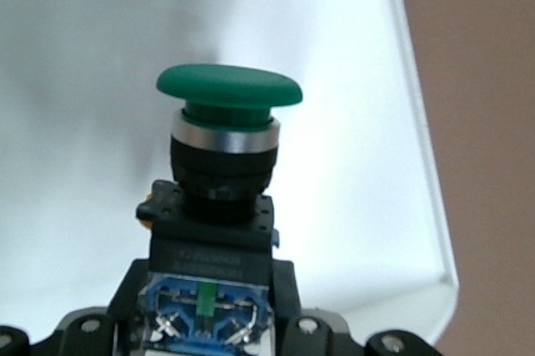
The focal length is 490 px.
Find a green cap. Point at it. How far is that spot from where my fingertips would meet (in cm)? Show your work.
Where the fingertips would meet: pixel (215, 290), depth ~ 16.4 cm
Green cap: pixel (223, 94), depth ~ 12.2 cm
Forward = object depth - fingertip depth = 12.2 - 16.4 = -4.2 cm
Right of the fingertips ~ 0.5 cm
Down from the fingertips ~ -6.5 cm
Straight-line distance = sqrt(forward**2 + right**2 + down**2) = sqrt((-4.2)**2 + 0.5**2 + (-6.5)**2) = 7.8 cm
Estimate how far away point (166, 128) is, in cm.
22.3
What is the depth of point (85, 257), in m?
0.225
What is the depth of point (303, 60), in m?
0.230
